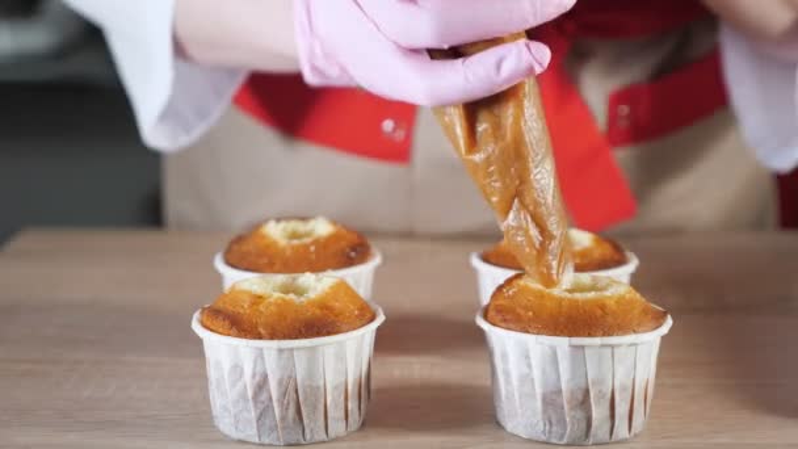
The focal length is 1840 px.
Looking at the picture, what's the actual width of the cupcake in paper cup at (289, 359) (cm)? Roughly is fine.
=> 7
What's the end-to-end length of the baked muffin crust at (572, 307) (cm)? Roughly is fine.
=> 7
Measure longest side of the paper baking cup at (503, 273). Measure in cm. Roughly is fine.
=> 7
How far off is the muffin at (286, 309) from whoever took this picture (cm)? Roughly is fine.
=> 68
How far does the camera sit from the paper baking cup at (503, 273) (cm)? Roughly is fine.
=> 79
